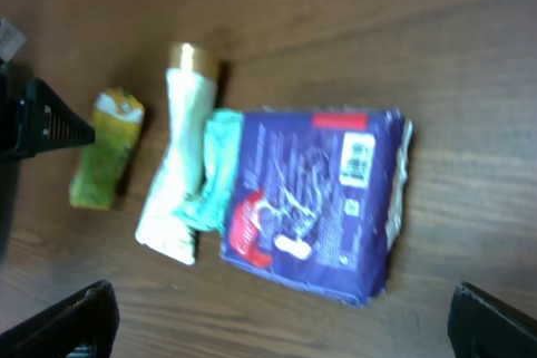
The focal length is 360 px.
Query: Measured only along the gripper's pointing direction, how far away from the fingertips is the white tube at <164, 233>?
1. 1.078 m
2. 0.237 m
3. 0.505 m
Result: 2
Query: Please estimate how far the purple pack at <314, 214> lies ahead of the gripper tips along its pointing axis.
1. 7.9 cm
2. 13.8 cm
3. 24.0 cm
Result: 2
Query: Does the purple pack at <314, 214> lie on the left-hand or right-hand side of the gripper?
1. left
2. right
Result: 2
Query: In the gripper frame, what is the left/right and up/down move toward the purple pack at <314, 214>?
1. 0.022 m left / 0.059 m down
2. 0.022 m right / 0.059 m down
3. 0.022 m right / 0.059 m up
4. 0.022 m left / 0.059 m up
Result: 2
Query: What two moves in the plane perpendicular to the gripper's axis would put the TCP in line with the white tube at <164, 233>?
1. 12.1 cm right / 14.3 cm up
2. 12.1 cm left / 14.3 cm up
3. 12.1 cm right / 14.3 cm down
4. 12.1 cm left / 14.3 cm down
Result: 4
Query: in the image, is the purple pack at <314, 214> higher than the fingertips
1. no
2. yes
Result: 2
